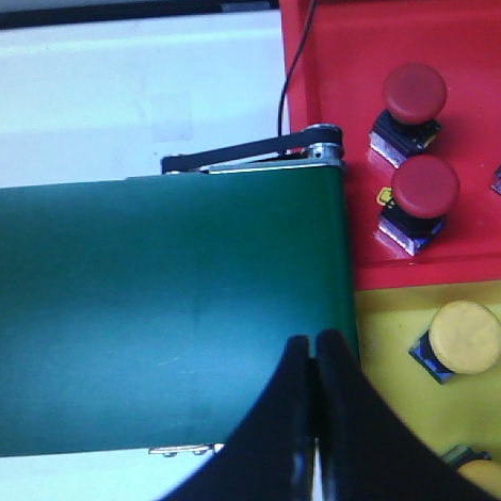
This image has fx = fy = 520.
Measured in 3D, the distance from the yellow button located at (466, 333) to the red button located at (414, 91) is 14.3 cm.
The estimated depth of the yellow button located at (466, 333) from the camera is 27.2 cm.
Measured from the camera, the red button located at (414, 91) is 31.3 cm away.
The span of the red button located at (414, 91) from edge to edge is 3.7 cm.
